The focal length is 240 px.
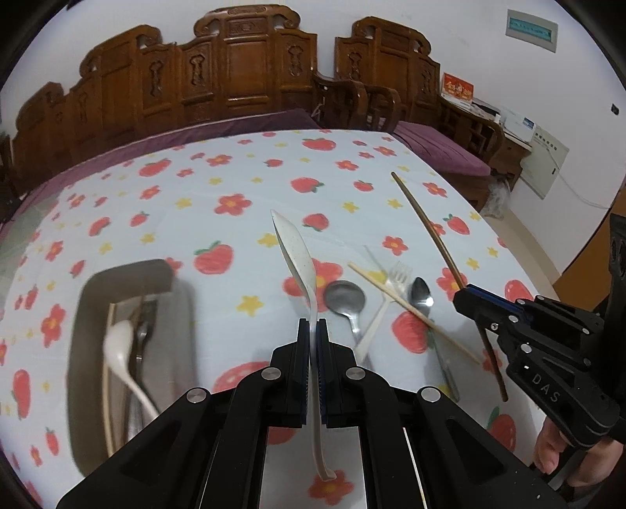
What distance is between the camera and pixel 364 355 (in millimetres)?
210

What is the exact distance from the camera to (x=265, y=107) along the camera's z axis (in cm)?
97.4

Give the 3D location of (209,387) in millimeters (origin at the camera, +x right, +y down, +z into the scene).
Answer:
(-90, 106, 179)

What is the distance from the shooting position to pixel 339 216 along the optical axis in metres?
0.34

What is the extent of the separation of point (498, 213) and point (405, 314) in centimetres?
167.0

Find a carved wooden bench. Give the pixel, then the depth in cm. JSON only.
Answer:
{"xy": [243, 74], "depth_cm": 84.6}

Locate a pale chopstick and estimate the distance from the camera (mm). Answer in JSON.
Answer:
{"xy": [391, 295], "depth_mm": 254}

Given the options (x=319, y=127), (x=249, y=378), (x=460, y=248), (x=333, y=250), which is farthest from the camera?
(x=319, y=127)

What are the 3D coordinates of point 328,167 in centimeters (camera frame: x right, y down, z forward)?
(3.0, -18.7, 42.9)

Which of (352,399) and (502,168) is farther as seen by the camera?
(502,168)

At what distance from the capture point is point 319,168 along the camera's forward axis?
42.2 centimetres

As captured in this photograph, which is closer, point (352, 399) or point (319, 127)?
point (352, 399)

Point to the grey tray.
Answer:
[84, 313]

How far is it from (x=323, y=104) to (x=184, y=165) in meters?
0.75

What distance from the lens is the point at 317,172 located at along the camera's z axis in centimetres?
41.5

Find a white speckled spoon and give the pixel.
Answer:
(298, 255)

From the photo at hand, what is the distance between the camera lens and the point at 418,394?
2.59 inches

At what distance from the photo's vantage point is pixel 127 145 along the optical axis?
80.6 centimetres

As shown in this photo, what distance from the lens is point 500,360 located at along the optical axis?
0.671ft

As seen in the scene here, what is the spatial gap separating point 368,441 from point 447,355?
0.21 meters

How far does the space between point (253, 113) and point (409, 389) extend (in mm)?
1221

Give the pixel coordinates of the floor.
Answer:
[526, 252]
